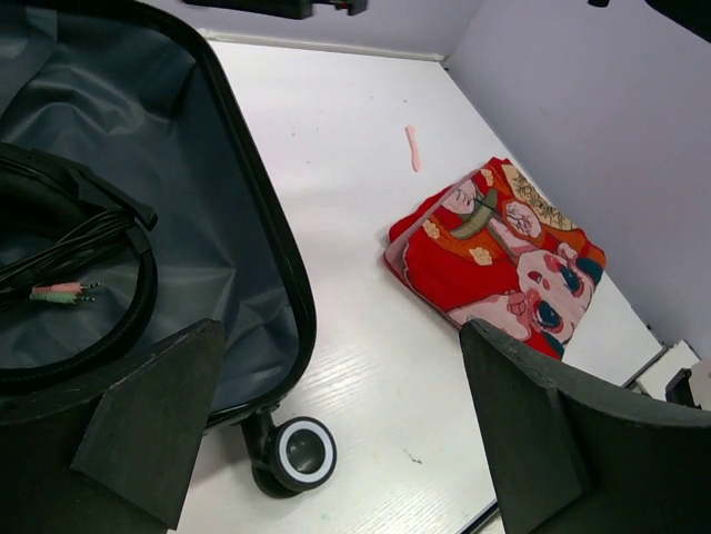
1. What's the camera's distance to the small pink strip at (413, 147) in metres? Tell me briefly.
The depth is 0.707 m.
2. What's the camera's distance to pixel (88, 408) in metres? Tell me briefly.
The depth is 0.076 m.
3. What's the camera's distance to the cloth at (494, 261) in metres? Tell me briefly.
The depth is 0.596 m.
